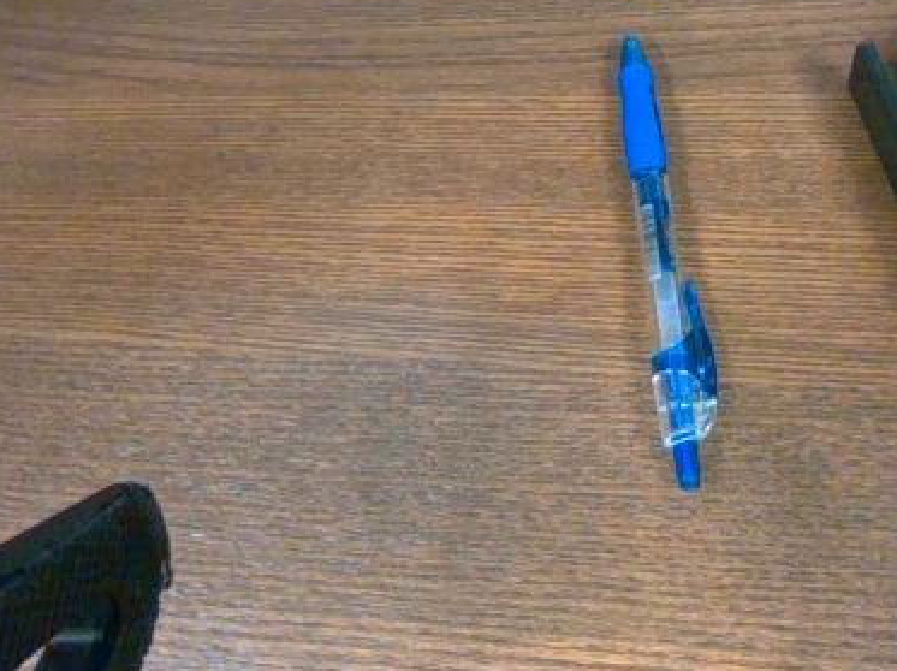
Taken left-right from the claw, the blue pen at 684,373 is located 3 cm right.
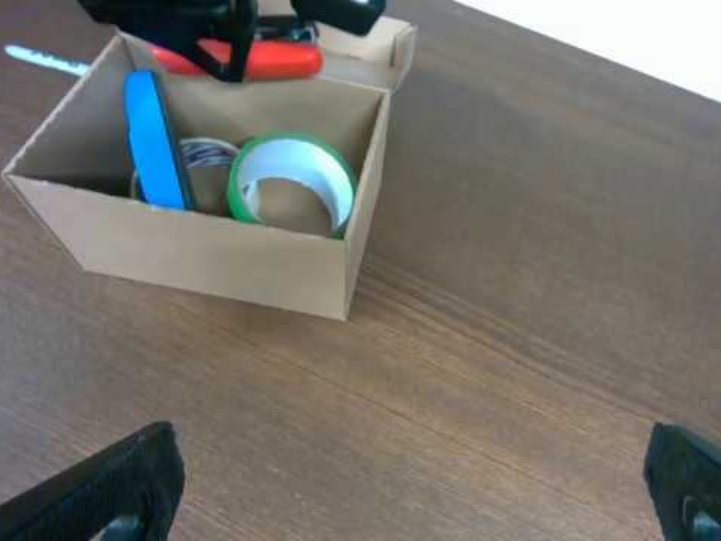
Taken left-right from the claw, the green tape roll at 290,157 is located 10 cm left.
